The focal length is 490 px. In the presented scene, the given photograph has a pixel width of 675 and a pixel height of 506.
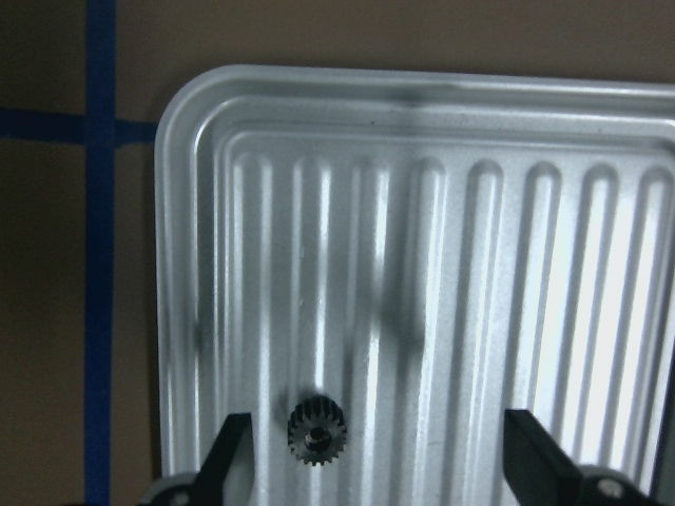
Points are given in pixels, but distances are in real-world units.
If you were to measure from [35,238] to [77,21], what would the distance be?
7.6cm

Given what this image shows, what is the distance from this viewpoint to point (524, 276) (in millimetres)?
180

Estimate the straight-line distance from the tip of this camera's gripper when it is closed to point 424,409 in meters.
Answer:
0.036

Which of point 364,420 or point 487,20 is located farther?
point 364,420

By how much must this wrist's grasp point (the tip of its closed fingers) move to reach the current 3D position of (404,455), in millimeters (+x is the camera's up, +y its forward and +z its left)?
(-21, 32, -14)

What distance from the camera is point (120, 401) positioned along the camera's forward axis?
18.7 cm

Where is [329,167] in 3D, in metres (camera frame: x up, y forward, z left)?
(0.031, 0.172, 0.003)

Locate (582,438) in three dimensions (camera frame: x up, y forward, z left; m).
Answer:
(-0.072, 0.192, -0.096)

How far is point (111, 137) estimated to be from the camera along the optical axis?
169 mm

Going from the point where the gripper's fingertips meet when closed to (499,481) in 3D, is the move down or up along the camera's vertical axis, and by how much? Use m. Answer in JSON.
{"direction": "down", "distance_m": 0.033}

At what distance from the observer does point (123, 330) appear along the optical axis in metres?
0.182

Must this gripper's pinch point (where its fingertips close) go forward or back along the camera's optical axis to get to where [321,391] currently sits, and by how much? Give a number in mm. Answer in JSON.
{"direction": "forward", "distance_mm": 27}

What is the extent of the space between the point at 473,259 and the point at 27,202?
0.160 metres

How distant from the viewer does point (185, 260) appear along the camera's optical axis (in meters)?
0.173

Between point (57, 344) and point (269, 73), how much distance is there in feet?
0.414

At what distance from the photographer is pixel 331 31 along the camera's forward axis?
0.165m

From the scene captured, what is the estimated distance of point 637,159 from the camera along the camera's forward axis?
174 millimetres

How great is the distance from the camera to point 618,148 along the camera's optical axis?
0.173 meters

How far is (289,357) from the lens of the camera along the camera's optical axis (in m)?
0.184

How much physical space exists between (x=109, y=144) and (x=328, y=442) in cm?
13.2

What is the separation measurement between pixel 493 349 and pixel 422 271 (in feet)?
0.135

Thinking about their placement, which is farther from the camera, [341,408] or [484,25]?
[341,408]

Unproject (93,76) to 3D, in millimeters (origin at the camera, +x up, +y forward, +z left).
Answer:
(61, 166, 83)

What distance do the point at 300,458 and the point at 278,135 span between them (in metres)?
0.116

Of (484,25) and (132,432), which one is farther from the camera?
(132,432)
